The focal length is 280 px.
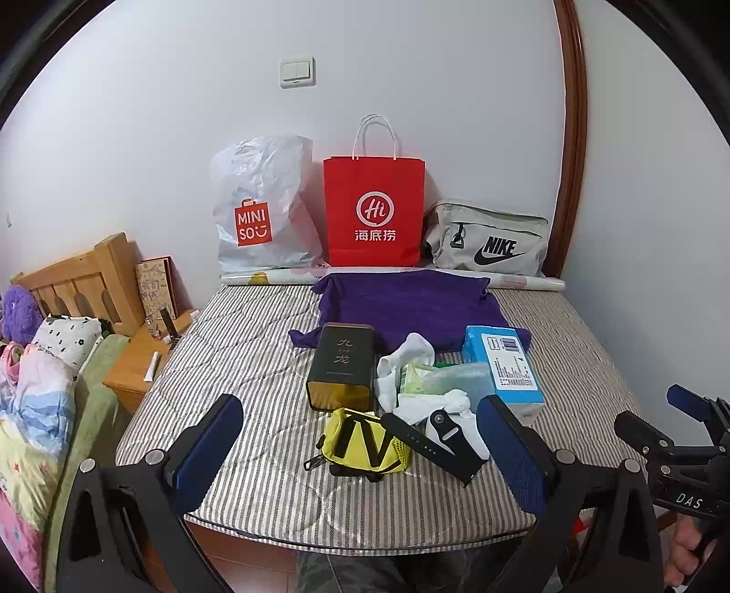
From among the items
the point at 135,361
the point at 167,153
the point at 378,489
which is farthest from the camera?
the point at 135,361

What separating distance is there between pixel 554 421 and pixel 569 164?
74.6 cm

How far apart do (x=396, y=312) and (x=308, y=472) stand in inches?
13.47

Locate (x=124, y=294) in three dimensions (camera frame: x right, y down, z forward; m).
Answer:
(-0.802, -0.075, 0.700)

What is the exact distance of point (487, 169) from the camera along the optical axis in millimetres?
647

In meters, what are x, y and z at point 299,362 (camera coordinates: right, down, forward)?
(-0.098, 0.073, 0.438)

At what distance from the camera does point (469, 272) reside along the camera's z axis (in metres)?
0.627

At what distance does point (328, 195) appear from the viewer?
1.927ft

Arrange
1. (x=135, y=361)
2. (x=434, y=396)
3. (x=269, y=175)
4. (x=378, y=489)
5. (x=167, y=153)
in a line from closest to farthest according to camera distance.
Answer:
(x=378, y=489)
(x=434, y=396)
(x=269, y=175)
(x=167, y=153)
(x=135, y=361)

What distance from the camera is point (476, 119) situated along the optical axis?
56.4cm

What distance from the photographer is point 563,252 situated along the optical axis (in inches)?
28.56

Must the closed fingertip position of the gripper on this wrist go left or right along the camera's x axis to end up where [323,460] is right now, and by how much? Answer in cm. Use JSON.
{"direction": "left", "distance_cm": 4.4}

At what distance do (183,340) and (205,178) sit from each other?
1.566ft

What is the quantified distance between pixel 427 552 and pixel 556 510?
26.5 cm

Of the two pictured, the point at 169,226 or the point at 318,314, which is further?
the point at 169,226

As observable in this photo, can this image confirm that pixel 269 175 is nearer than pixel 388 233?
Yes

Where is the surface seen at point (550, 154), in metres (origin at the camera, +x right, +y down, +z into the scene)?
(0.574, -0.493, 0.597)

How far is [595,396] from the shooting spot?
35.3 cm

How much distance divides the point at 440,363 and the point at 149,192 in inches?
37.00

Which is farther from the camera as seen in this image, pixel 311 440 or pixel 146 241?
pixel 146 241

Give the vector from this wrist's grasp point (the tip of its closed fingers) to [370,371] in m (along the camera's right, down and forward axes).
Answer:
(0.012, 0.032, 0.214)

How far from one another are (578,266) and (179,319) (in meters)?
1.317

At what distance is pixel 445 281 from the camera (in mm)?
597

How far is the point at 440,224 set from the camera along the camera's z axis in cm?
64.8

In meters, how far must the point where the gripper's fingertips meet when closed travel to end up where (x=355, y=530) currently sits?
0.215

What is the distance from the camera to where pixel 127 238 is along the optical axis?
0.704 m

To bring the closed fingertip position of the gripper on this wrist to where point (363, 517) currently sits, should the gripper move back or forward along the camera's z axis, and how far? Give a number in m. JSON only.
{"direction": "forward", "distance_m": 0.115}
